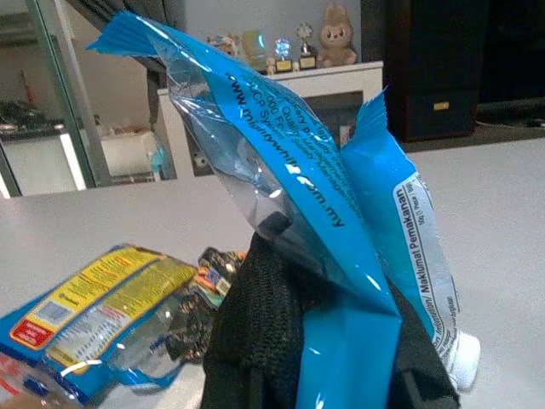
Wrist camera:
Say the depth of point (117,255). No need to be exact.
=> 12 inches
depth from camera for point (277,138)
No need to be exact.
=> 3 inches
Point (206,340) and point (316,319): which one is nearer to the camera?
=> point (316,319)
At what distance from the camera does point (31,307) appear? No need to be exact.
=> 10 inches
